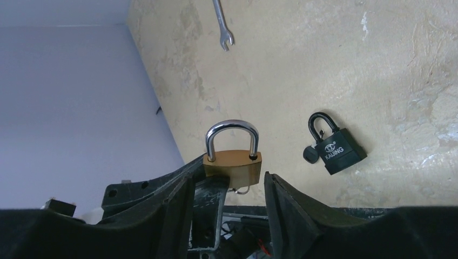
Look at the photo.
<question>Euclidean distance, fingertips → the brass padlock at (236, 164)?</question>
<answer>0.8 centimeters</answer>
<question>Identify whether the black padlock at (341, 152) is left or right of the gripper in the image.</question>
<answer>right</answer>
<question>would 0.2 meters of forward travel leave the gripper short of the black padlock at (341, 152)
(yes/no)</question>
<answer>no</answer>
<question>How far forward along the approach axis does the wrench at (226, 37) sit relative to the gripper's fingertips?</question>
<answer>35.3 centimeters</answer>
